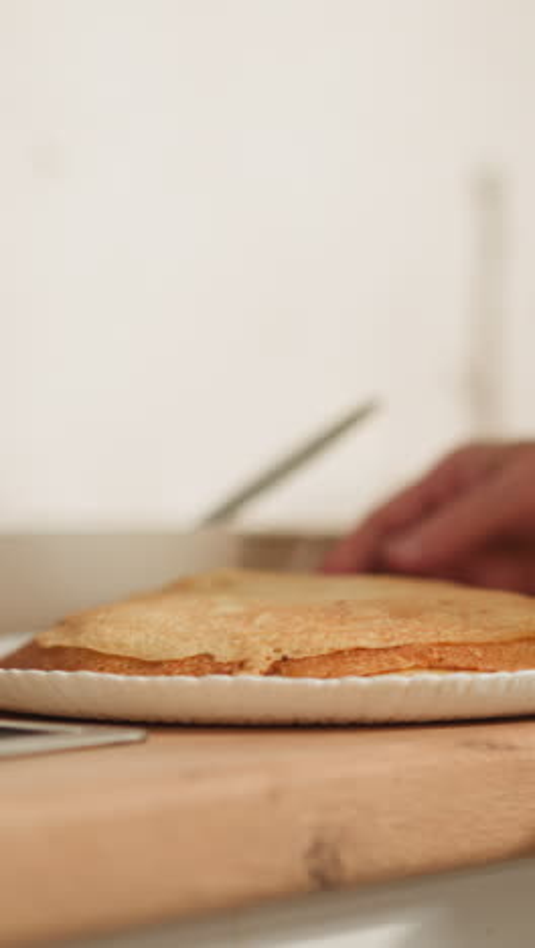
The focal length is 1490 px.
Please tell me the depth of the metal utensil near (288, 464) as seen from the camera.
725 millimeters
